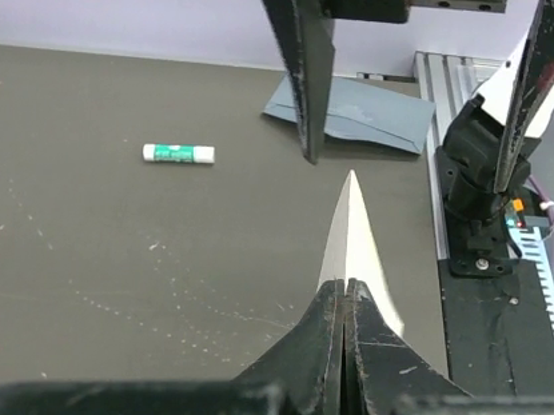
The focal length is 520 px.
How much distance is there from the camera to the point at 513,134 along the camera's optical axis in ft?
0.710

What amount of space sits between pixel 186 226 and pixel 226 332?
0.140 metres

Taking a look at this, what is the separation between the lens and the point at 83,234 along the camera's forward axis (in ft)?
1.934

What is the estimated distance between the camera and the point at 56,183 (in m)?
0.636

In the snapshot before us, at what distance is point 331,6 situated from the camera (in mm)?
261

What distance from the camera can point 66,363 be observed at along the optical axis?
496 mm

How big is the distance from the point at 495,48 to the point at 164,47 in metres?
0.522

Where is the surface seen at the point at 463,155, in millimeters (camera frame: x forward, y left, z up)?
(514, -190, 53)

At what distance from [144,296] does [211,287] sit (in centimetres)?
6.6

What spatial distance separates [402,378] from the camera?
0.078 meters

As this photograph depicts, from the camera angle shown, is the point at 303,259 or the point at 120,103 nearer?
the point at 303,259

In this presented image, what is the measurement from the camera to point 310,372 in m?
0.083

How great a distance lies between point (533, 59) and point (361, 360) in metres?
0.164

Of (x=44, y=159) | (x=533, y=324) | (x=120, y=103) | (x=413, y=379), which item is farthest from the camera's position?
(x=120, y=103)

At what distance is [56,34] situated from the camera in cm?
85.6

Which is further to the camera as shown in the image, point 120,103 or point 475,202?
point 120,103

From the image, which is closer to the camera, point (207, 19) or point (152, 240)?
point (152, 240)

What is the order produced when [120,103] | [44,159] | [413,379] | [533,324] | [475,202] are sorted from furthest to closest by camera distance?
[120,103] > [44,159] > [475,202] > [533,324] > [413,379]

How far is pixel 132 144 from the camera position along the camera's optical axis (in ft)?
2.225

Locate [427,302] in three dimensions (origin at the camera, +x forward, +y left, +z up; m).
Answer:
(0.533, -0.159, -0.100)

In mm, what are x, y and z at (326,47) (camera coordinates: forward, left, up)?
(258, -25, 78)

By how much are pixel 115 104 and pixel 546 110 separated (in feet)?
1.748

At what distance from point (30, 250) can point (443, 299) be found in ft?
1.437
